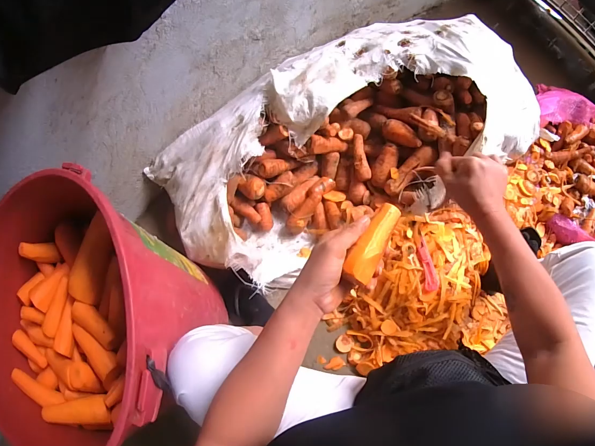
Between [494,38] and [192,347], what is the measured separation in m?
1.061

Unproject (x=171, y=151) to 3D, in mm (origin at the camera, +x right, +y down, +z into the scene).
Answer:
(-329, -192, 798)

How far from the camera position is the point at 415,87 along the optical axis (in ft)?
2.702

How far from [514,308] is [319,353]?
1.941ft

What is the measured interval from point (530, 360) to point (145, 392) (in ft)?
1.491

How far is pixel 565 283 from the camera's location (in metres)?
0.376

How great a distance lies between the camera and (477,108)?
77.4 cm

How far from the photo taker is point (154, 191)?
0.907m

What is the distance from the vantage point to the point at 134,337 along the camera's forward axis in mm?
316

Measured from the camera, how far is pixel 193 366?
36.8 centimetres

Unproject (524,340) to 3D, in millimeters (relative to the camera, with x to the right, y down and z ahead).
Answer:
(274, 137, 313)

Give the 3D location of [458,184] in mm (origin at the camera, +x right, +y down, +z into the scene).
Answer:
(212, -58, 402)

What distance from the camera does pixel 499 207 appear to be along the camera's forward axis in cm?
38.2

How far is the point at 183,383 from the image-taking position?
362 millimetres

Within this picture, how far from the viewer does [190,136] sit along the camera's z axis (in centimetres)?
79.2

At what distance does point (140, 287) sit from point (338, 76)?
2.155 ft

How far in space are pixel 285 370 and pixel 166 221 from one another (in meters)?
0.716

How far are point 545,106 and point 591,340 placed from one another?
87.3 cm
